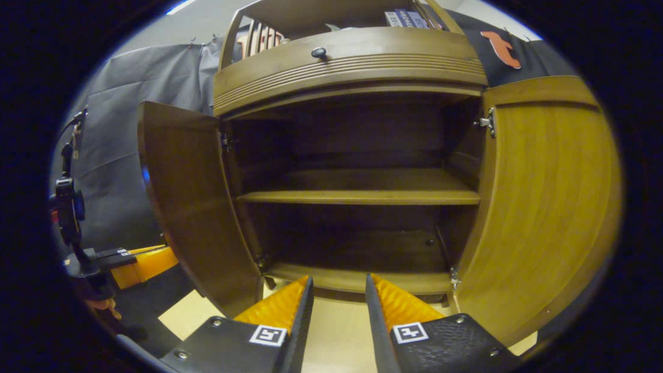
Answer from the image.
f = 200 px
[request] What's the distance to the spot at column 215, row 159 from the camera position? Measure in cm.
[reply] 34.5
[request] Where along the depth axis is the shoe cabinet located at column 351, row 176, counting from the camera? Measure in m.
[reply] 0.515
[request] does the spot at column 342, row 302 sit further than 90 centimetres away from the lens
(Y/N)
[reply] N
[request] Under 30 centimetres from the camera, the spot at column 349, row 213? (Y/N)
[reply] N
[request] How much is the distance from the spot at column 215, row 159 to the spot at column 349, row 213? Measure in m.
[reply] 0.532
